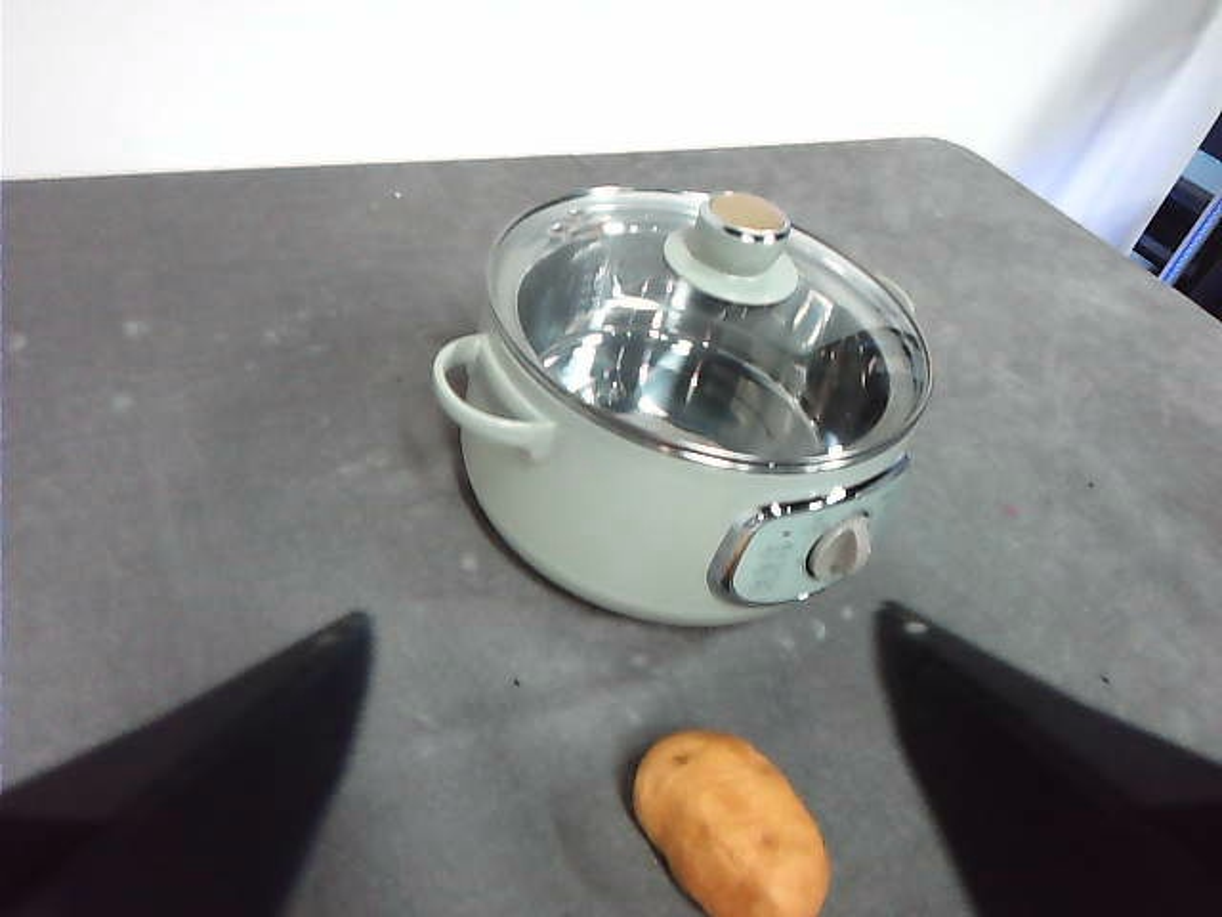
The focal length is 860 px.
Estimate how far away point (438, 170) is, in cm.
78.0
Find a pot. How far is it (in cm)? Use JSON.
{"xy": [690, 409], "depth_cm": 56.9}
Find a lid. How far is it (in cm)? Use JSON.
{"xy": [829, 367], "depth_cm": 53.2}
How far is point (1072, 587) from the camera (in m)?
0.563
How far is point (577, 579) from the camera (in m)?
0.440
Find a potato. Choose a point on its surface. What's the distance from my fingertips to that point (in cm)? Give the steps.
Where the fingertips would meet: at (624, 635), depth: about 13.3 cm
Potato: at (736, 835), depth: about 34.7 cm
Ahead = object depth - fingertip depth = 34.7 - 13.3 = 21.4 cm
Right of the fingertips: about 4.4 cm
Down from the fingertips: about 12.3 cm
Straight-line distance = sqrt(ahead^2 + right^2 + down^2) = sqrt(21.4^2 + 4.4^2 + 12.3^2) = 25.1 cm
